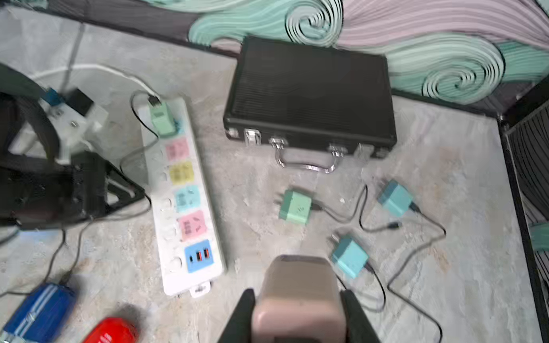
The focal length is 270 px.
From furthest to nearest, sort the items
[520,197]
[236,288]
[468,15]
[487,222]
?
[520,197] → [487,222] → [468,15] → [236,288]

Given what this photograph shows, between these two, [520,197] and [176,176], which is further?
[520,197]

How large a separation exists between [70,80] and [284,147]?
436mm

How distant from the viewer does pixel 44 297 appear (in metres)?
0.364

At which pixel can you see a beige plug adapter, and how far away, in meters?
[298,314], 0.073 meters

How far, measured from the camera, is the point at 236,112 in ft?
1.480

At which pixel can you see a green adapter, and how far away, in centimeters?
[163, 120], 42.4 centimeters

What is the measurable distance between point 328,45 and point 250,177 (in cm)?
30.7

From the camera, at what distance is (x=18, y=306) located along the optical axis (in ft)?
1.179

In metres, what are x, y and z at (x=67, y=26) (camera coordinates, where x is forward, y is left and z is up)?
(0.604, 0.453, 0.299)

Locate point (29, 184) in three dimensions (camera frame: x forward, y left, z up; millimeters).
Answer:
(265, 225, -10)

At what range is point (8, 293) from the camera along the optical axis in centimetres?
38.7

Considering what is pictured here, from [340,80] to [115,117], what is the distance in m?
0.424

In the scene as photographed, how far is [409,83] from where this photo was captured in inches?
22.42

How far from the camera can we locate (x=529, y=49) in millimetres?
452

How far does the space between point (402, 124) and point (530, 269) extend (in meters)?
0.318

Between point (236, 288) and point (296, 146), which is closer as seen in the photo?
point (236, 288)

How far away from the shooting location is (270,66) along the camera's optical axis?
506mm

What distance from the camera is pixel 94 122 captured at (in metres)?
0.341
